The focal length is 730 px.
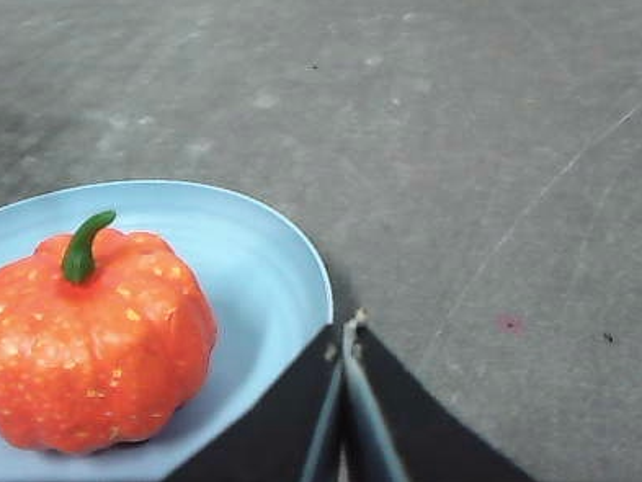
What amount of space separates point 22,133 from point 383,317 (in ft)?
0.902

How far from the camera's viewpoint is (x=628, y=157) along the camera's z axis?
1.230ft

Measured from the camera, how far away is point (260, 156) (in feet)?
1.347

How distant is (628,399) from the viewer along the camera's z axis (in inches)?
10.24

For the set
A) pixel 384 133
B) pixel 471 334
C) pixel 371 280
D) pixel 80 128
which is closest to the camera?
pixel 471 334

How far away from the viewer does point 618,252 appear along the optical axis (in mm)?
319

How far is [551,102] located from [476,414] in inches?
9.19

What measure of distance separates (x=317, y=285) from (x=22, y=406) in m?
0.112

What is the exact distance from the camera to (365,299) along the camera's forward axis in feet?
1.026

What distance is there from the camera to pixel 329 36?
1.760ft

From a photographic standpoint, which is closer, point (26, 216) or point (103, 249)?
point (103, 249)

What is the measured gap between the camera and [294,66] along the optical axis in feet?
1.639

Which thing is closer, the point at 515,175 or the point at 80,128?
the point at 515,175

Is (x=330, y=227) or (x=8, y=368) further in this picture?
(x=330, y=227)

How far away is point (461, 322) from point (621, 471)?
0.081 m

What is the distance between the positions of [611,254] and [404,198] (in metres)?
0.101

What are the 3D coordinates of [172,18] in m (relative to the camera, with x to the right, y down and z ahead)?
(-0.120, -0.179, 0.590)

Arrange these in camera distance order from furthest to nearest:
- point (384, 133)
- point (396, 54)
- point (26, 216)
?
point (396, 54)
point (384, 133)
point (26, 216)

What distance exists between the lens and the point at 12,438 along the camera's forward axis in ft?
0.821

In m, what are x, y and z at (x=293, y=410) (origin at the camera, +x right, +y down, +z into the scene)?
(-0.004, 0.022, 0.096)

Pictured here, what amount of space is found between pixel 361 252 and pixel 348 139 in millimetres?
100

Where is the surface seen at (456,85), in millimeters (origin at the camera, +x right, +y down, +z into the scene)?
(85, -98, 456)

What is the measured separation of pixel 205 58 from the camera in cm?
52.2
